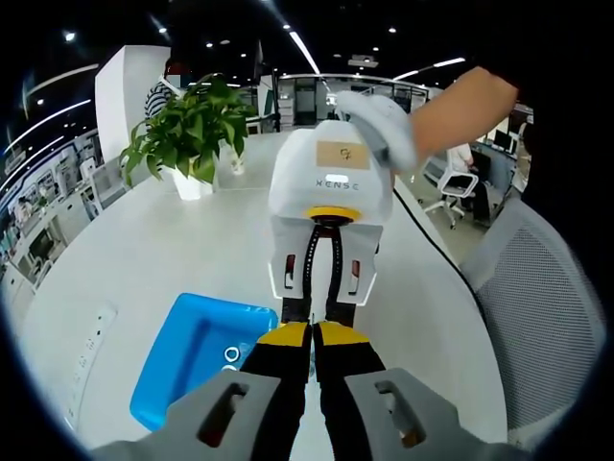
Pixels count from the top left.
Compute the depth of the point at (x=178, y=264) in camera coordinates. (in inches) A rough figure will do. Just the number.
12
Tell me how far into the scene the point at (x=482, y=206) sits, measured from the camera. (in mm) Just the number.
1655
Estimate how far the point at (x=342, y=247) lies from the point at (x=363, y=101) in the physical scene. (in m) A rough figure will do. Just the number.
0.10
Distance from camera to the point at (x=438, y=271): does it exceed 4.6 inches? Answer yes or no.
Yes.
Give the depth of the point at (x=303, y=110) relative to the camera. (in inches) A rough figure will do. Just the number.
208
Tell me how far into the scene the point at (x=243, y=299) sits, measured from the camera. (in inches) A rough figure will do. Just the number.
10
